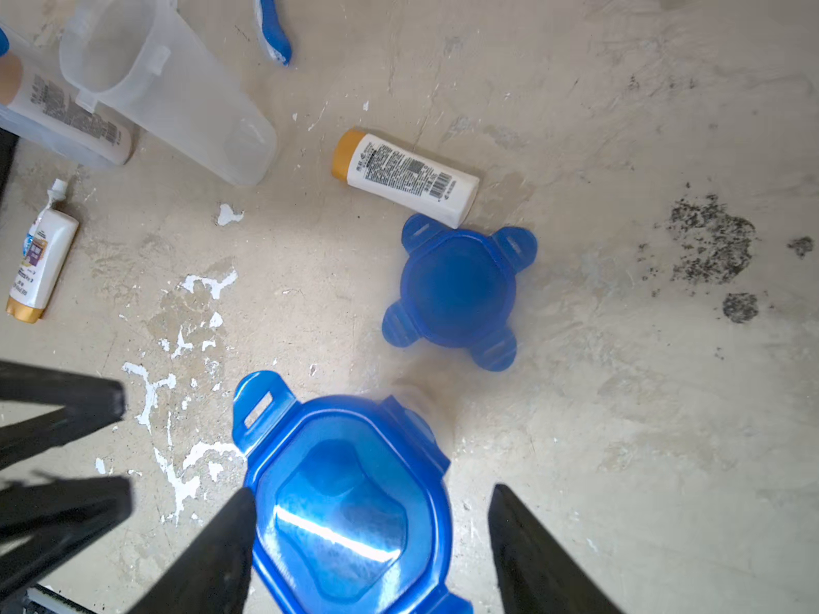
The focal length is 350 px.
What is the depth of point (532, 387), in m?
0.251
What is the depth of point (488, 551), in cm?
24.8
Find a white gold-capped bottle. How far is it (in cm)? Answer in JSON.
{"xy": [404, 179], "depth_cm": 26.8}
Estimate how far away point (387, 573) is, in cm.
12.6
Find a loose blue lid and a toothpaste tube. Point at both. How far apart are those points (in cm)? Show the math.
Loose blue lid: pixel (458, 291), depth ≈ 26.7 cm
Toothpaste tube: pixel (41, 218), depth ≈ 39.3 cm
Difference across the image ≈ 44.7 cm
Depth difference = 39.3 - 26.7 = 12.6 cm
Distance = √(difference across the image² + depth difference²) = √(44.7² + 12.6²) = 46.4 cm
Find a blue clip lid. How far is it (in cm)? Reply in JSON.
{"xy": [348, 508], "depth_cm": 13.2}
